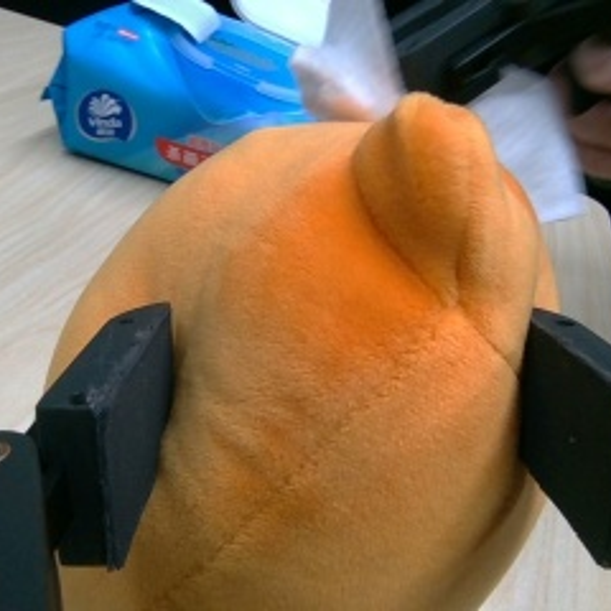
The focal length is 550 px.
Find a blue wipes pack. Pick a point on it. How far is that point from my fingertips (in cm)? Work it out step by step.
Where the fingertips would meet: at (334, 342), depth ≈ 11.4 cm
Blue wipes pack: at (174, 80), depth ≈ 28.5 cm
Ahead = object depth − fingertip depth = 28.5 − 11.4 = 17.1 cm
Right of the fingertips ≈ -6.8 cm
Down from the fingertips ≈ -12.4 cm
Total distance = √(ahead² + right² + down²) = √(17.1² + (-6.8)² + (-12.4)²) = 22.2 cm
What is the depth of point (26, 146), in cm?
32.2
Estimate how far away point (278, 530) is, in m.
0.077
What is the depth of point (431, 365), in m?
0.078
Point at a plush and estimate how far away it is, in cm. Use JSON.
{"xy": [337, 250], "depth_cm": 8.3}
